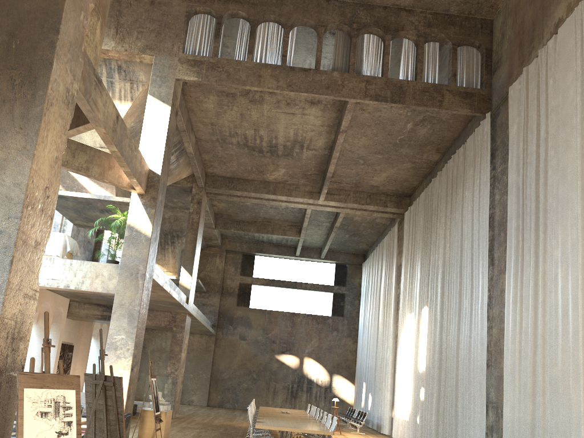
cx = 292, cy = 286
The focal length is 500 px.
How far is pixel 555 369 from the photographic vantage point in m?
8.42

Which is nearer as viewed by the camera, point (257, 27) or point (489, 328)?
point (489, 328)

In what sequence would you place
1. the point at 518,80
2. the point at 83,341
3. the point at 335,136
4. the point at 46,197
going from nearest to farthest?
the point at 46,197
the point at 518,80
the point at 335,136
the point at 83,341

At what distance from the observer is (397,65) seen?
18717 mm

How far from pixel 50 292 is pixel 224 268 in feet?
43.0

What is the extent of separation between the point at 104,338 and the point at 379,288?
1260 cm

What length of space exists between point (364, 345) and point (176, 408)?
10.6 metres

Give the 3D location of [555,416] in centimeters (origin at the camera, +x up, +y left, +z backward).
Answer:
(-214, -436, -828)

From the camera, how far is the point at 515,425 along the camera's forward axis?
9.43 meters

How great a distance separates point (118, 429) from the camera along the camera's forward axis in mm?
6304

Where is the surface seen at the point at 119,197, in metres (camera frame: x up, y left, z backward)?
(2.48, 4.81, -13.97)

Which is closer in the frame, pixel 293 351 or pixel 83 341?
pixel 83 341

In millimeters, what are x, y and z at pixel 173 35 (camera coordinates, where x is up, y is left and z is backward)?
(6352, 3001, -12649)

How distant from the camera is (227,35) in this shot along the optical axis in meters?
18.0

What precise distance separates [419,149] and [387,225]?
25.4 feet

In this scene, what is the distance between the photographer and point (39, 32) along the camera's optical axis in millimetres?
4968

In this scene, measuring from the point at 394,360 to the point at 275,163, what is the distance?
887 cm

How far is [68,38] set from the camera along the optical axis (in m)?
5.18

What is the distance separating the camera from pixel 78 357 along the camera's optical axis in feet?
66.3

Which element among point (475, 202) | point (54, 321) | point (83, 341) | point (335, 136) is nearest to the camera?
point (475, 202)

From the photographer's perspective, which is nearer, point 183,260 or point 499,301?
point 499,301

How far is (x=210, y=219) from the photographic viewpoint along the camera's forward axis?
23.5 metres

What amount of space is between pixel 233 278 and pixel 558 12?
835 inches
